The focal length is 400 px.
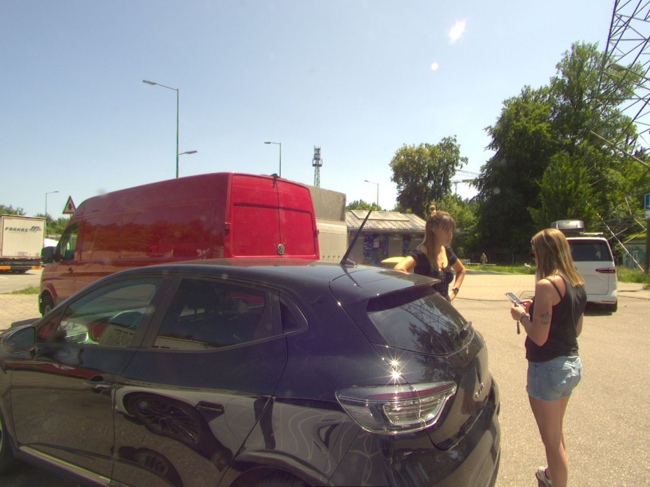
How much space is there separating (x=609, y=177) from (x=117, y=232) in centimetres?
5485

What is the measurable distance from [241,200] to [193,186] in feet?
2.64

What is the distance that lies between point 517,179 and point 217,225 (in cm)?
5444

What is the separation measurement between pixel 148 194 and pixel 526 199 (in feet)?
169

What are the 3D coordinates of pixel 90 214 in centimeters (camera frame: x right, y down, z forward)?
(-419, -49, 743)

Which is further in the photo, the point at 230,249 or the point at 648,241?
the point at 648,241

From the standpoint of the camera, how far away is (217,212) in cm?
507

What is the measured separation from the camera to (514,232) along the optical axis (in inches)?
1913

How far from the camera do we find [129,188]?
260 inches

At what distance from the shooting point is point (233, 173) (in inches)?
202

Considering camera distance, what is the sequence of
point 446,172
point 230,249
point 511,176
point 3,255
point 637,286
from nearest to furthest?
point 230,249
point 637,286
point 3,255
point 511,176
point 446,172

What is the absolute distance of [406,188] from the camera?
65817 millimetres

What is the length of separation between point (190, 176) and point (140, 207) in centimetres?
129

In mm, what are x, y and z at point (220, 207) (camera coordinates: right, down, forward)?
(-1297, -433, 5061)

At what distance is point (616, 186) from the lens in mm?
46068

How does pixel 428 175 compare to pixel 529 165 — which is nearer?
pixel 529 165

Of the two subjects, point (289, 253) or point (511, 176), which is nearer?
point (289, 253)

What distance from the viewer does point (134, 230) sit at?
6.31 metres

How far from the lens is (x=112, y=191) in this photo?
6974 millimetres

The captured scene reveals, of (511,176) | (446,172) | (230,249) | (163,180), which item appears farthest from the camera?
(446,172)

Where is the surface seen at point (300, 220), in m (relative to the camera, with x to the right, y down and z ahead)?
(-0.36, -0.33, 5.96)

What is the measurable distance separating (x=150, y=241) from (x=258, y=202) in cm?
185

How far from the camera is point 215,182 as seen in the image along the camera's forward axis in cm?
519
